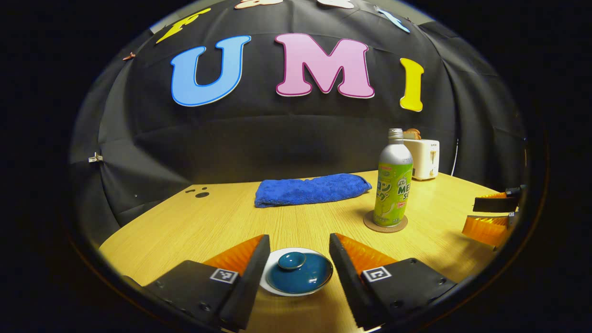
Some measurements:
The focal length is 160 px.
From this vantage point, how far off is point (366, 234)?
8.9 inches
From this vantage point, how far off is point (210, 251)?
7.6 inches
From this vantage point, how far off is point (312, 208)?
14.1 inches
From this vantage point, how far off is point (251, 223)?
11.9 inches
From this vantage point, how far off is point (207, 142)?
18.9 inches
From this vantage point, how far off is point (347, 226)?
10.4 inches
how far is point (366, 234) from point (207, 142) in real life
22.1 inches
